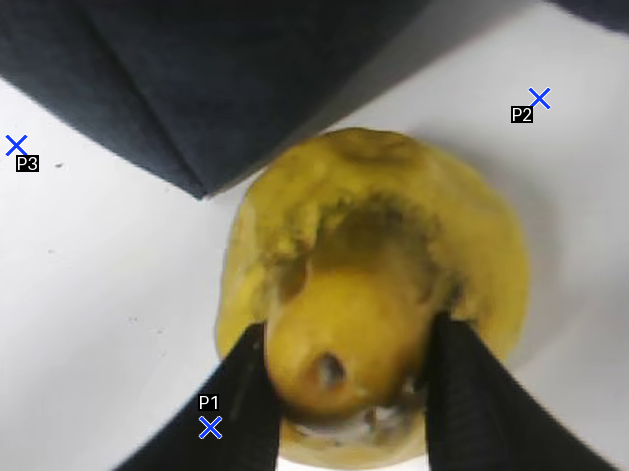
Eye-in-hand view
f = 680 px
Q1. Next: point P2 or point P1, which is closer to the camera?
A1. Point P1, by the look of it.

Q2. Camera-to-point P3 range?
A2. 24.4 centimetres or so.

